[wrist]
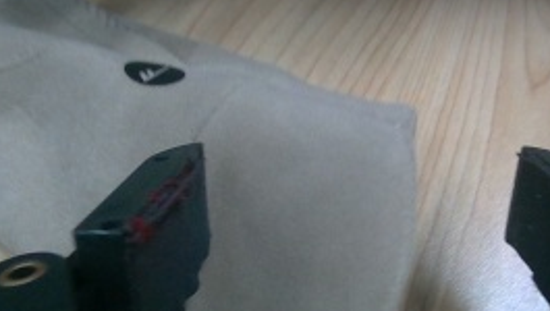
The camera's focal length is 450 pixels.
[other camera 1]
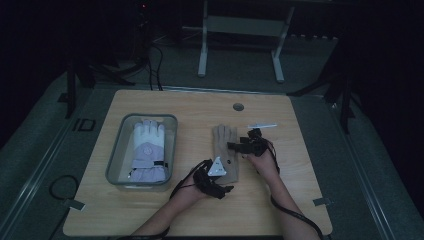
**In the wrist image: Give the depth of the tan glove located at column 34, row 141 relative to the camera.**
14.0 cm

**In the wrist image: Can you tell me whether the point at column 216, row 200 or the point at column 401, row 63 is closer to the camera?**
the point at column 216, row 200

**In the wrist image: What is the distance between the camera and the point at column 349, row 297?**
10.0 cm

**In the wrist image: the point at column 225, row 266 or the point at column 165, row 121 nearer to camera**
the point at column 225, row 266

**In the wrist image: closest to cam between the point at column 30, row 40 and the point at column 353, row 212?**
the point at column 353, row 212

